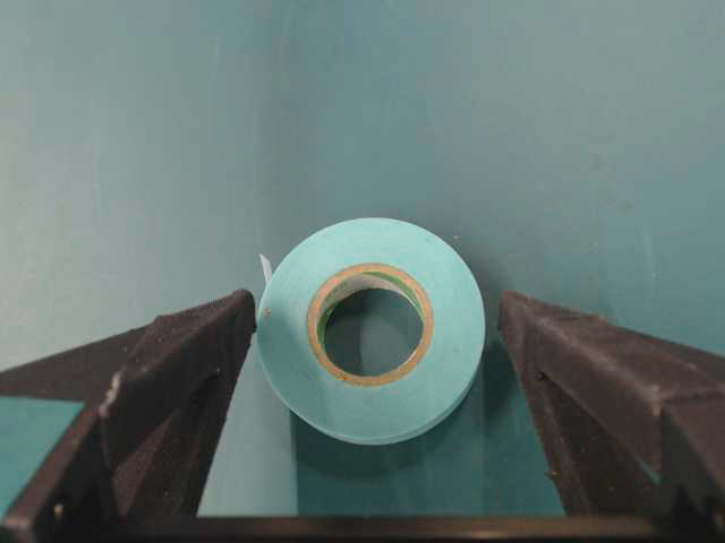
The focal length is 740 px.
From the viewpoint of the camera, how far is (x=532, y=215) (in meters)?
0.189

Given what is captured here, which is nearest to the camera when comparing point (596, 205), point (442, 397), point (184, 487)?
point (184, 487)

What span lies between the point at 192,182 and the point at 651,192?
0.400ft

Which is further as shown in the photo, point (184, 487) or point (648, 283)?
point (648, 283)

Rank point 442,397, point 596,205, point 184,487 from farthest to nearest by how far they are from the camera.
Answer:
point 596,205 → point 442,397 → point 184,487

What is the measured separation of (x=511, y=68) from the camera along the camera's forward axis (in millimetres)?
204

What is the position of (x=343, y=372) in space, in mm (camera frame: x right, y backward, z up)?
(-3, -169, -21)

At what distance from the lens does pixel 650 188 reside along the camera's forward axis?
0.188m

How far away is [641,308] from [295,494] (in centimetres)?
9.4

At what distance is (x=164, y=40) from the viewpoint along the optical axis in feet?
0.724

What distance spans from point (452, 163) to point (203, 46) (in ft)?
0.274

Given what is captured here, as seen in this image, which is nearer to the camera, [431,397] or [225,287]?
[431,397]

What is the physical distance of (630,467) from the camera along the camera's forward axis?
120 millimetres

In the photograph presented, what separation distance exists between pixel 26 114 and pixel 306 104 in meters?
0.084

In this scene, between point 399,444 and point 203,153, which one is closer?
point 399,444

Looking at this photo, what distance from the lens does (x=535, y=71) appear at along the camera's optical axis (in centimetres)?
20.3

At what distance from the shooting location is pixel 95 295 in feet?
0.641

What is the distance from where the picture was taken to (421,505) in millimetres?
169

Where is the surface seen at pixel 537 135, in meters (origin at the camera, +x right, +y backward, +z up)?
(0.048, -0.196, 0.039)

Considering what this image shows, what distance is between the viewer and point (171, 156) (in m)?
0.207

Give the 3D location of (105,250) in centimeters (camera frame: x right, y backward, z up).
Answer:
(-6.8, -20.0, 0.9)

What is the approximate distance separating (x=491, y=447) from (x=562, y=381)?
56 mm

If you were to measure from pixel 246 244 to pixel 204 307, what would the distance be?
6.0 cm
